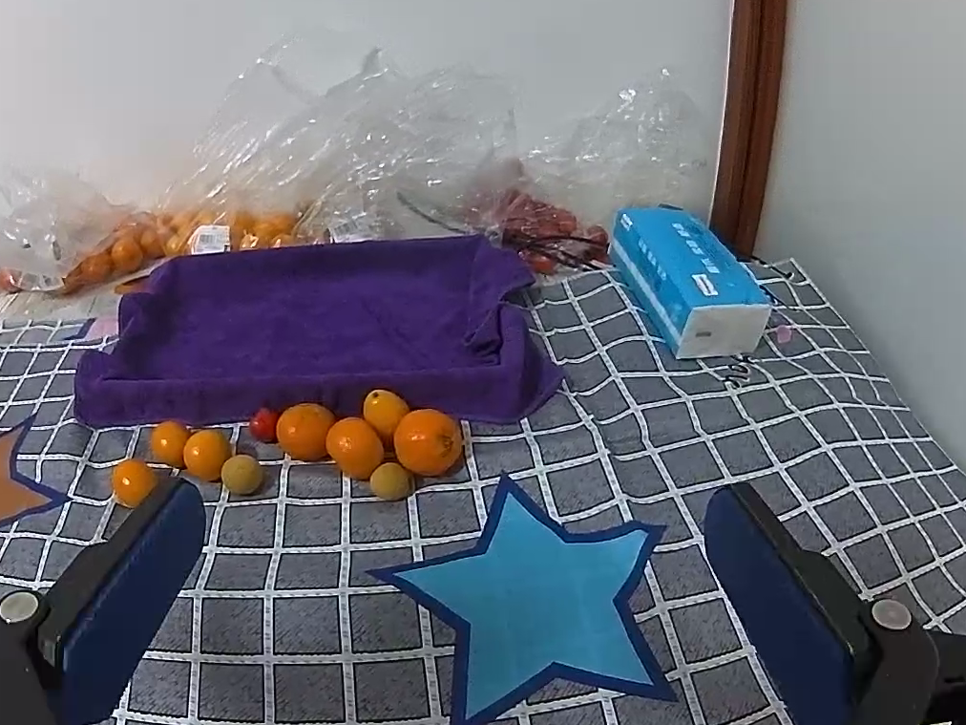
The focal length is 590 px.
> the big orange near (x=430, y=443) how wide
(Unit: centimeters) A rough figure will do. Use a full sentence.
Edge to edge, the big orange near (x=430, y=443) spans 4 centimeters.
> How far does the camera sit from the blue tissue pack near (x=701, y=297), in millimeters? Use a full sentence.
The camera is separated from the blue tissue pack near (x=701, y=297) by 430 millimeters.
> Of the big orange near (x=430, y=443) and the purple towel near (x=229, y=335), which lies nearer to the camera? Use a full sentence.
For the big orange near (x=430, y=443) versus the purple towel near (x=229, y=335), closer to the camera is the big orange.
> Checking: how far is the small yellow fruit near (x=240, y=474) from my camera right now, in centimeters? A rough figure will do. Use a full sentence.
In this image, the depth of the small yellow fruit near (x=240, y=474) is roughly 36 centimeters.
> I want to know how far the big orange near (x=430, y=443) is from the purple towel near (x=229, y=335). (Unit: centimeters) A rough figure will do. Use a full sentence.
Measured in 3D, the distance from the big orange near (x=430, y=443) to the purple towel near (x=229, y=335) is 24 centimeters.
